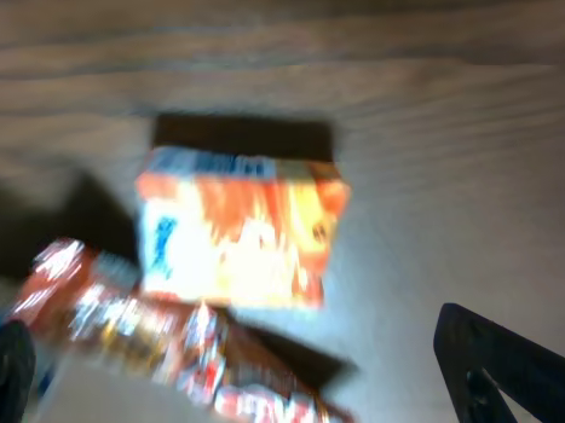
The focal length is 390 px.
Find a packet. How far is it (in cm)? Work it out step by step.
Pixel: (173, 342)
Edges: (172, 385), (210, 308)
Span in pixels = sqrt((210 - 172)^2 + (385 - 308)^2) = 86 px
Real span: about 3.5 cm
Depth = focal length * real span / span in pixels = 390 * 3.5 / 86 = 15.9 cm
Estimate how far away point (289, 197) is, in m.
0.131
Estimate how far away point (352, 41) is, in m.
0.133
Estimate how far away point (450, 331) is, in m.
0.084
